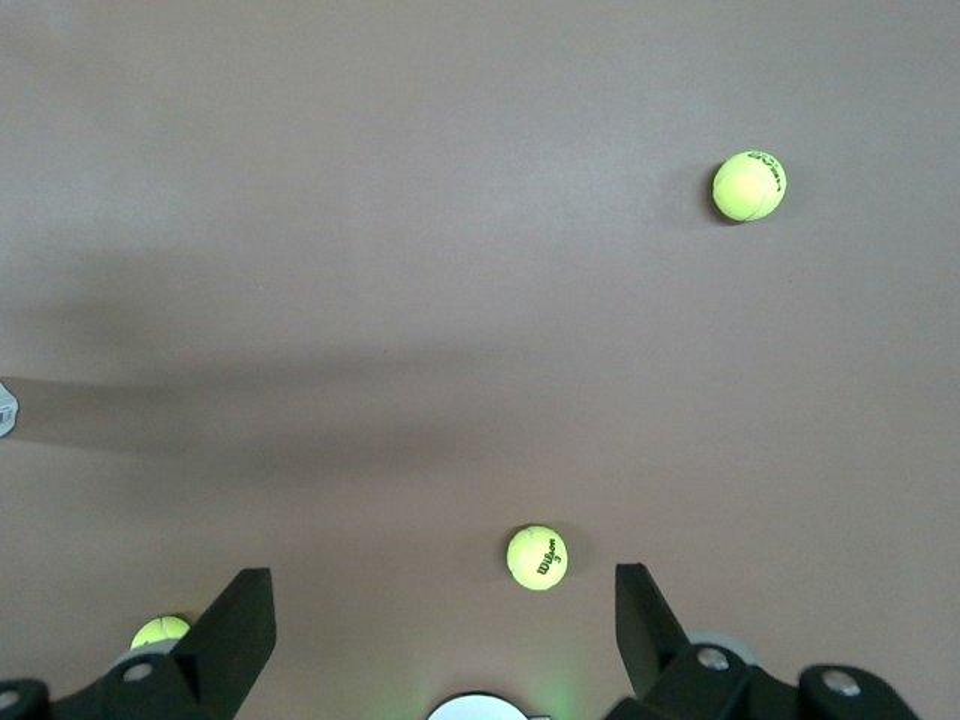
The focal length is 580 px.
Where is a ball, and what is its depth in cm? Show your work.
Position in the image: (752, 179)
Opposite edges: (725, 162), (772, 209)
Apparent span = √((772 - 725)² + (209 - 162)²) = 66 px
Physical span ≈ 6.5 cm
Depth = focal length × physical span / apparent span = 580 × 6.5 / 66 = 57.1 cm
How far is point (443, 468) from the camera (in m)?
0.677
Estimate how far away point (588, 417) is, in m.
0.662
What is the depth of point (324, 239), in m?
0.633
